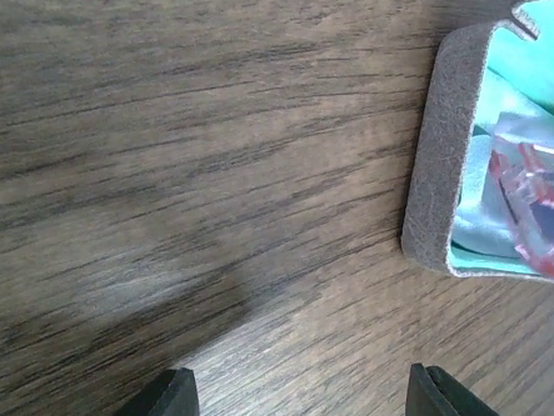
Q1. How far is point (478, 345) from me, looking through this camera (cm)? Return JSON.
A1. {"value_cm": 16.5}

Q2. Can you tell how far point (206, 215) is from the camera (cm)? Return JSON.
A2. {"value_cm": 9.7}

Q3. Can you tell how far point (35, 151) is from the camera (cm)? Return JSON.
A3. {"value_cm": 7.7}

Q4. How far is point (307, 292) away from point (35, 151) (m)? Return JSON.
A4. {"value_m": 0.065}

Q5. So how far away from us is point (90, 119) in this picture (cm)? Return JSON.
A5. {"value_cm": 8.2}

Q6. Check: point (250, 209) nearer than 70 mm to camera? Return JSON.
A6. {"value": false}

